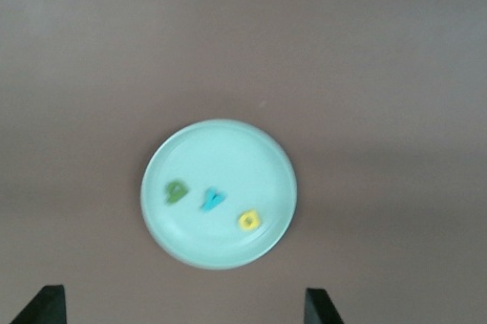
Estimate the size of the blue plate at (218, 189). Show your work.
Physical size: about 20.6 cm
Edge pixels: (184, 262), (252, 126)
Size in the image = sqrt((252 - 184)^2 + (262 - 126)^2) = 152 px
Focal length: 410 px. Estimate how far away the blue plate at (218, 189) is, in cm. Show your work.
Distance = focal length * physical size / size in the image = 410 * 20.6 / 152 = 55.6 cm
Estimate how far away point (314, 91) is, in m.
0.519
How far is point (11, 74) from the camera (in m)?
0.524
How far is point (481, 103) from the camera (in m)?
0.516
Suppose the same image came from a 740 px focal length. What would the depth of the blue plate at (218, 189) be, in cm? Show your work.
Distance = focal length * physical size / size in the image = 740 * 20.6 / 152 = 100.3 cm
